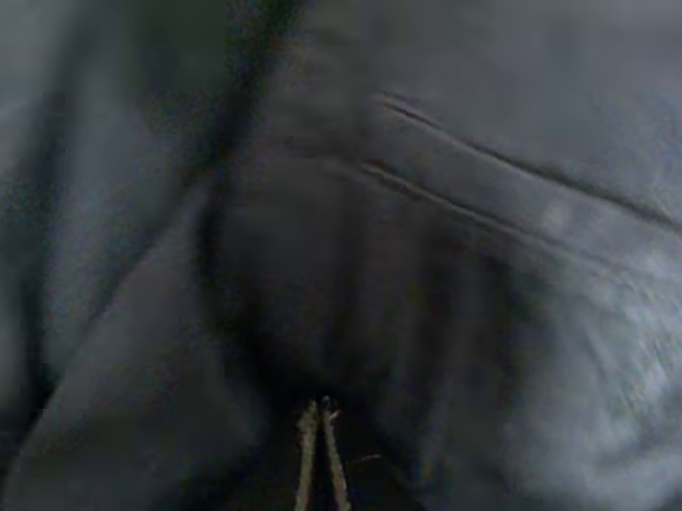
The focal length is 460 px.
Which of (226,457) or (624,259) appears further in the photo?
(624,259)

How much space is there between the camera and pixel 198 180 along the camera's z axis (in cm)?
11.7

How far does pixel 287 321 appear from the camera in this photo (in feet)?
0.375

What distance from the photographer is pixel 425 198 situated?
0.124 m

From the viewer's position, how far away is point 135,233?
11.3cm

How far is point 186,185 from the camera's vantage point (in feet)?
0.383

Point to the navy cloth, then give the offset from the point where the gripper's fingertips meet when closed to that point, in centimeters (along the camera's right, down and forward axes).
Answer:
(502, 213), offset (4.9, -4.5, 3.1)

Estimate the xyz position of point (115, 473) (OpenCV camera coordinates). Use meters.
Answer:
(-0.050, 0.048, 0.099)

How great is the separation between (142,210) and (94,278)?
20 millimetres

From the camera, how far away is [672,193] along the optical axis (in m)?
0.135

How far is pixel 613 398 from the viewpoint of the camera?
124mm

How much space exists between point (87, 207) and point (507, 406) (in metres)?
0.118

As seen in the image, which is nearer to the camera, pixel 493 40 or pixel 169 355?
pixel 169 355

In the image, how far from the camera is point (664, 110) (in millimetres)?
138

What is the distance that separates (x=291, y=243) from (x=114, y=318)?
0.046 metres

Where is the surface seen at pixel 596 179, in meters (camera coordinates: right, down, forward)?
(0.072, -0.021, 0.133)

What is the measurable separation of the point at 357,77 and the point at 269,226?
48mm
